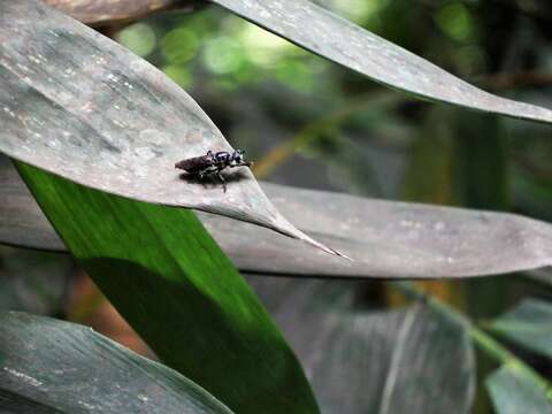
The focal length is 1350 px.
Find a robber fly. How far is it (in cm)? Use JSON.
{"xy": [213, 163], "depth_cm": 26.7}
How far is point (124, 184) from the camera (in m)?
0.256
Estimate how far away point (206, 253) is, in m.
0.339
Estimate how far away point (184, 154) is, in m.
0.267
